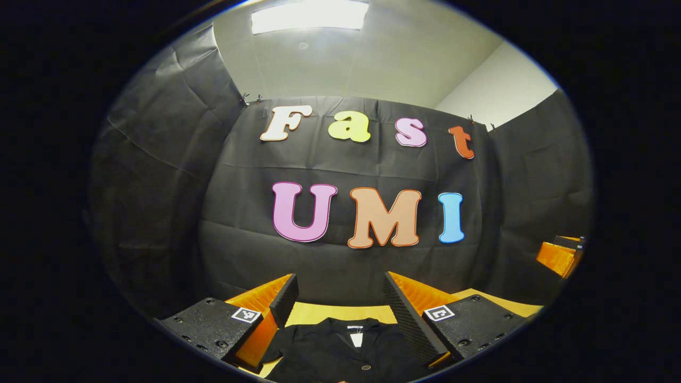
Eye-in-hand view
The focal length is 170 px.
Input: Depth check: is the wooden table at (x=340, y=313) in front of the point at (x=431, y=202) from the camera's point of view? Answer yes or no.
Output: Yes
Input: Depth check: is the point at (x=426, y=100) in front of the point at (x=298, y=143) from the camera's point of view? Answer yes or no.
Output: No
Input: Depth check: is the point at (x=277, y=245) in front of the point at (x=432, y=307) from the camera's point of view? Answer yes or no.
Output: No
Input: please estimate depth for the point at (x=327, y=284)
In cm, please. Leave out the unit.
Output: 65.5
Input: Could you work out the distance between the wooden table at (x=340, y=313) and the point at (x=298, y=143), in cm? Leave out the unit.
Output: 96.9
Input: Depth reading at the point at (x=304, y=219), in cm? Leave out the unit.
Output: 74.6
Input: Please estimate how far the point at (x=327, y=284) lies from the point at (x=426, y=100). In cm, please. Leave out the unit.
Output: 257.1
